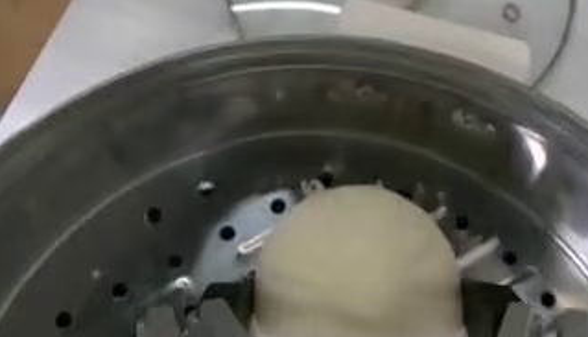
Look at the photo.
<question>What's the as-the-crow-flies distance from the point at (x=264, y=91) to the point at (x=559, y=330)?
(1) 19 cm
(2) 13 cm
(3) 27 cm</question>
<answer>(2) 13 cm</answer>
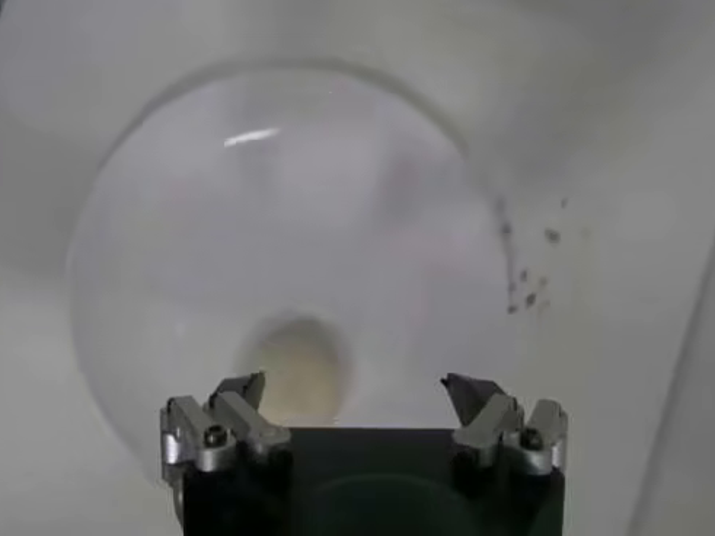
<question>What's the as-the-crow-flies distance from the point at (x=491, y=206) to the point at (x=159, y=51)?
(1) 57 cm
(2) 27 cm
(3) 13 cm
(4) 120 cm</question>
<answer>(2) 27 cm</answer>
